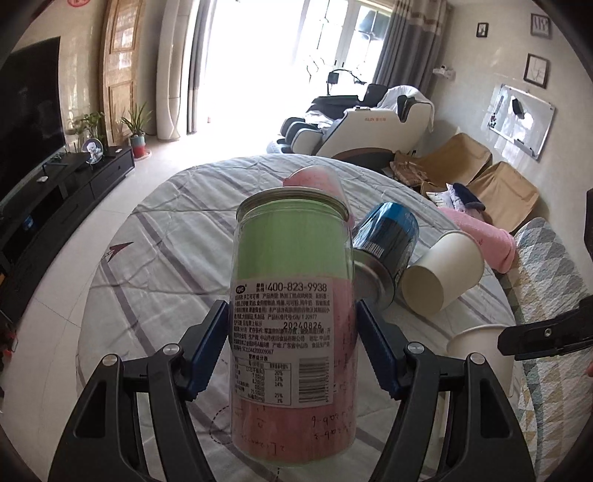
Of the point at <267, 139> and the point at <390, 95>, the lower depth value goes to the point at <390, 95>.
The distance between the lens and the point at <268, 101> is 2453 millimetres.
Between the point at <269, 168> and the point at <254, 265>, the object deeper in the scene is the point at <269, 168>.
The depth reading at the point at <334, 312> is 89 millimetres.
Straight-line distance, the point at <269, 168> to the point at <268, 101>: 2703 millimetres.
